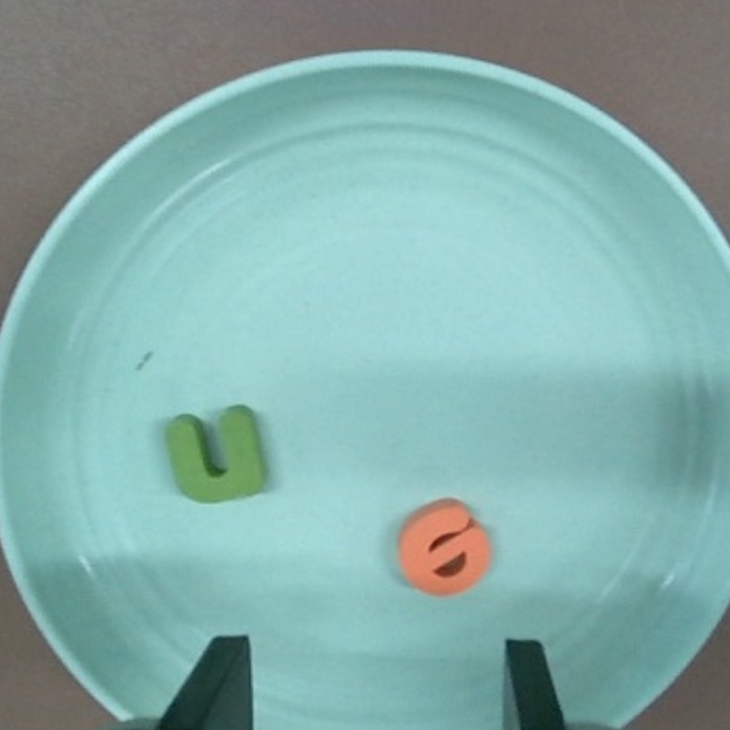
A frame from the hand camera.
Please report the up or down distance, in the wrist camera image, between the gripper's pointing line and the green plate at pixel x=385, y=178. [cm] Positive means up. 10.8
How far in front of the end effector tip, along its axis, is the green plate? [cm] 5.5
